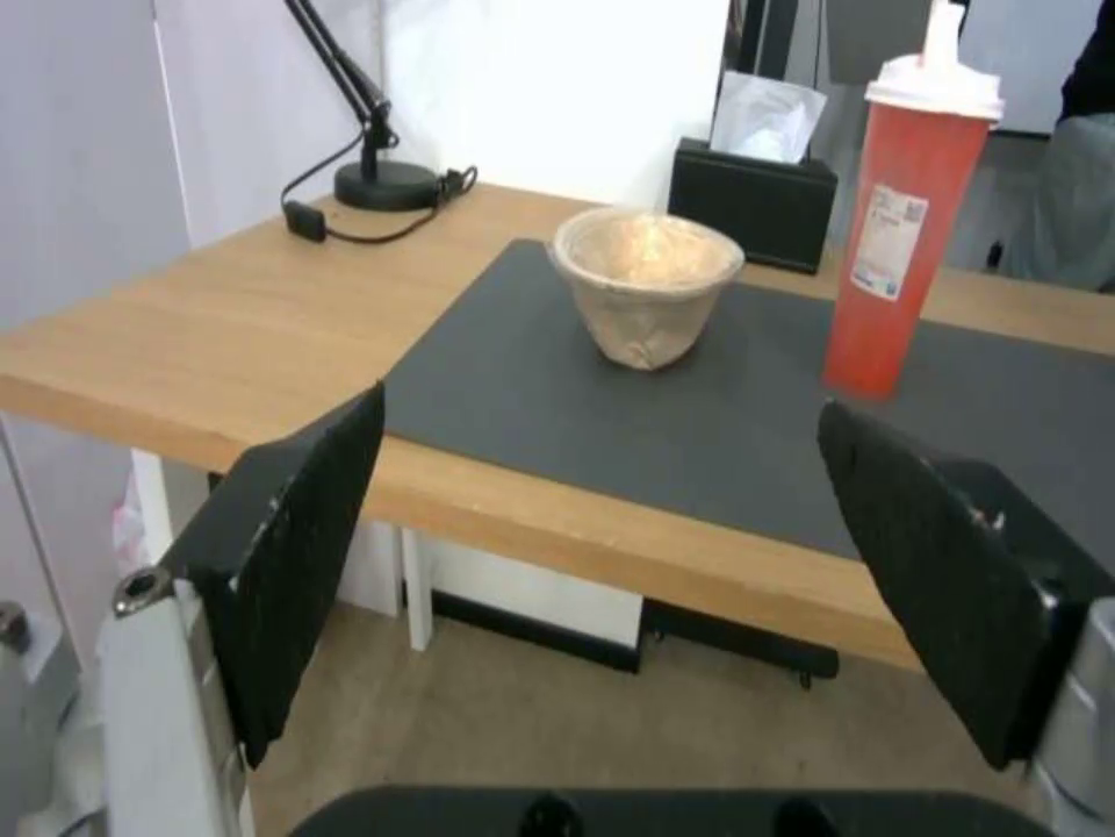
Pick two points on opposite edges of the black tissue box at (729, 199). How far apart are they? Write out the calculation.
Physical span ≈ 19.6 cm
Opposite edges: (671, 188), (828, 219)
Span in the image = √((828 − 671)² + (219 − 188)²) = 160 px
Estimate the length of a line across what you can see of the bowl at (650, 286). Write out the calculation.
Physical span ≈ 13.1 cm
Opposite edges: (559, 228), (705, 321)
Span in the image = √((705 − 559)² + (321 − 228)²) = 173 px
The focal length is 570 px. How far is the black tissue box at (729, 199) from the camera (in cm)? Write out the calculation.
Depth = focal length × physical span / span in the image = 570 × 19.6 / 160 = 69.8 cm
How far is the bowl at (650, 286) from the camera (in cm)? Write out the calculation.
Depth = focal length × physical span / span in the image = 570 × 13.1 / 173 = 43.2 cm
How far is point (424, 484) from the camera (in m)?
0.330
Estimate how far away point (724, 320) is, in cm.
56.1
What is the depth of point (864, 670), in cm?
131.0
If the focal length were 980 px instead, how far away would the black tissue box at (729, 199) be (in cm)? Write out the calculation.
Depth = focal length × physical span / span in the image = 980 × 19.6 / 160 = 120.0 cm
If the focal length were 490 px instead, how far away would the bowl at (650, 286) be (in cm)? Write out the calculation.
Depth = focal length × physical span / span in the image = 490 × 13.1 / 173 = 37.1 cm
